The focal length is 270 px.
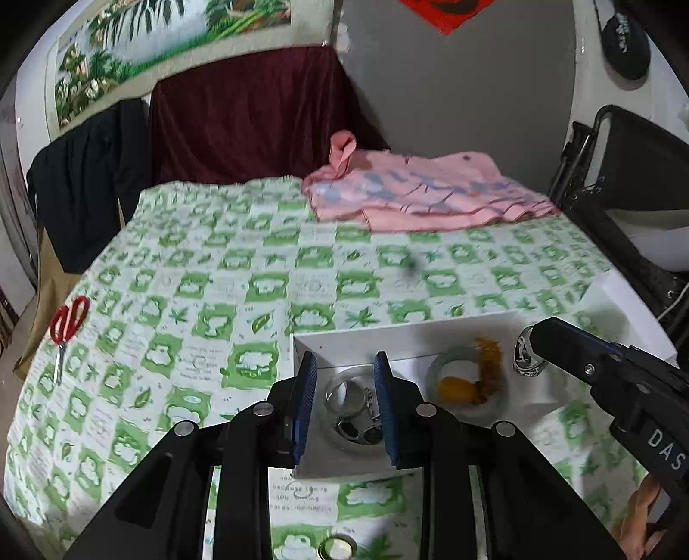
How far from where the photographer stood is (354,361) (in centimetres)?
19.7

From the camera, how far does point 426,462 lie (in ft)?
0.203

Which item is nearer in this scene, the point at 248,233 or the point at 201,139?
the point at 248,233

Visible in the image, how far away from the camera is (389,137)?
2.061ft

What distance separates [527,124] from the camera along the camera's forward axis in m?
0.545

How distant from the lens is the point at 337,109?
0.419m

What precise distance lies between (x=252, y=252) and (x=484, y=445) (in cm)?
31.0

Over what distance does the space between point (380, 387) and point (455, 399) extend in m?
0.104

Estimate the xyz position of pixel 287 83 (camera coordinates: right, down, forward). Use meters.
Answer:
(-0.107, -0.388, 0.369)

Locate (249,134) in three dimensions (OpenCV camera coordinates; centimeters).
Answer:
(-19.0, -31.5, 43.2)

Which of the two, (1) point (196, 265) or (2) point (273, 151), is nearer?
(1) point (196, 265)

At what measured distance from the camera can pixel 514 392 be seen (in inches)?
6.97

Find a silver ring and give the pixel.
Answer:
(527, 357)

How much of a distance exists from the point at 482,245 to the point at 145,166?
71.5 cm

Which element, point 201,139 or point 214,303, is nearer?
point 214,303

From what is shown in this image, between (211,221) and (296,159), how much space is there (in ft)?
0.692

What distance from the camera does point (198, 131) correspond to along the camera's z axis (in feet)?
1.353

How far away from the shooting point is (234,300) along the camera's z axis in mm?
251
